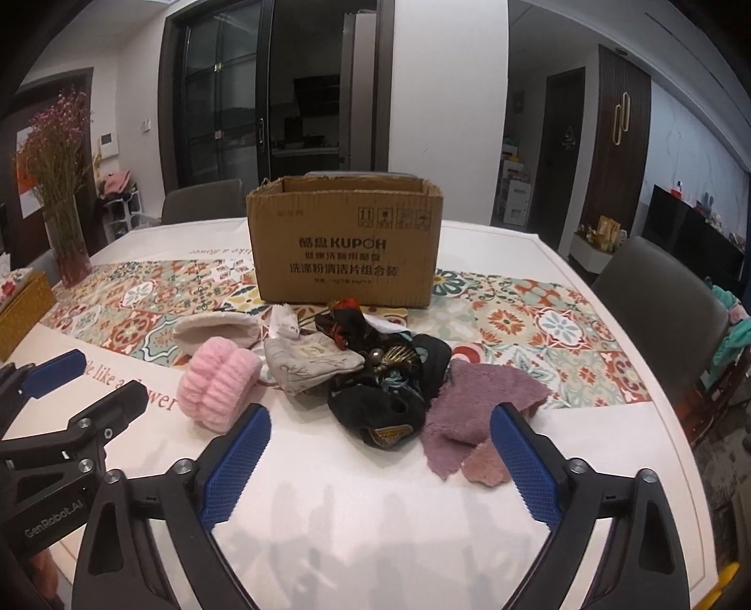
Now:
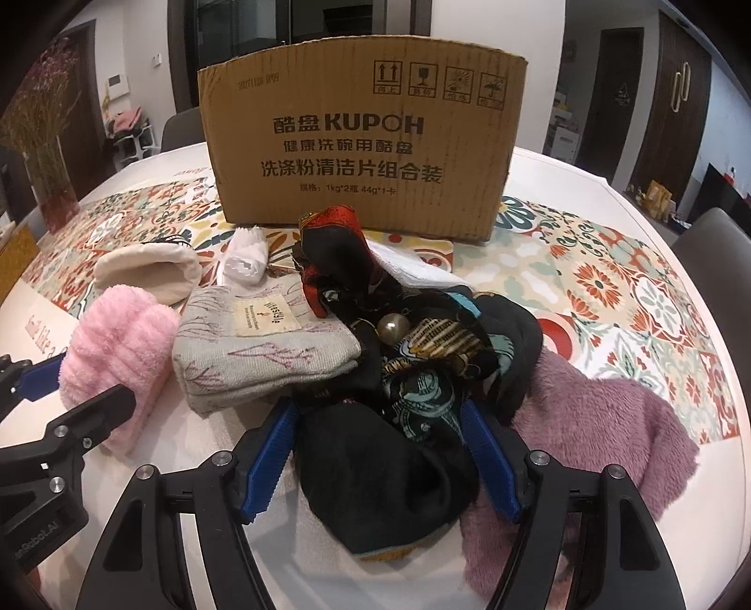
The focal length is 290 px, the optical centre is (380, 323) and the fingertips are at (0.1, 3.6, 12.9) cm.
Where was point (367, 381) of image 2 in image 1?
[368, 374]
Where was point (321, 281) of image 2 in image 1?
[343, 333]
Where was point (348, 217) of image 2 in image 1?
[354, 303]
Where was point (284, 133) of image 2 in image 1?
[305, 247]
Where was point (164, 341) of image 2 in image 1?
[251, 364]
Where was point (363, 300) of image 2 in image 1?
[361, 342]
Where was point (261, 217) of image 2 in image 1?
[288, 298]
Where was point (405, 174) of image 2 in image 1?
[376, 272]
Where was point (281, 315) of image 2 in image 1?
[322, 350]
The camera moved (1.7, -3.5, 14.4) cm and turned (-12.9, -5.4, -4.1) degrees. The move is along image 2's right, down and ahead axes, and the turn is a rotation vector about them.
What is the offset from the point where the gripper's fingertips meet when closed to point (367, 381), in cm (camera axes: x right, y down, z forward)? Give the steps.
Match in image 1: (368, 374)
Lens distortion: small
Without the rotation = (368, 374) rotated by (12.9, 5.4, 4.1) degrees = (394, 308)
Disparity in y = 308 - 381 = -73 px
Pixels from centre = 308 - 323 = -15 px
Depth = (focal length × move down - pixels from centre × move ahead) / disparity = (290 × (-3.5) - (-15) × 14.4) / (-73) = (-1015 - (-216)) / (-73) = -799 / (-73) = 10.9 cm
Right of the camera = (x - centre x) × depth / focal length = (367 - 380) × 10.9 / 290 = -0.5 cm
Down from the camera = (y - centre y) × depth / focal length = (381 - 323) × 10.9 / 290 = 2.2 cm
From the fingertips = (right, down, depth) - fingertips = (-0.5, 2.2, 10.9) - (0.1, 3.6, 12.9) = (-0.6, -1.4, -2.0) cm
Between the fingers? no
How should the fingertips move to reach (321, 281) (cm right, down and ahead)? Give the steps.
Match in image 1: (343, 333)
Lens distortion: small
Without the rotation = (343, 333) rotated by (12.9, 5.4, 4.1) degrees = (372, 265)
Disparity in x = 372 - 321 = 51 px
Pixels from centre = 372 - 380 = -8 px
Depth = (focal length × move right - pixels from centre × move ahead) / disparity = (290 × 1.7 - (-8) × 14.4) / 51 = (493 - (-115.2)) / 51 = 608.2 / 51 = 11.9 cm
Right of the camera = (x - centre x) × depth / focal length = (321 - 380) × 11.9 / 290 = -2.4 cm
Down from the camera = (y - centre y) × depth / focal length = (281 - 323) × 11.9 / 290 = -1.7 cm
From the fingertips = (right, down, depth) - fingertips = (-2.4, -1.7, 11.9) - (0.1, 3.6, 12.9) = (-2.5, -5.3, -1.0) cm
Between the fingers? no
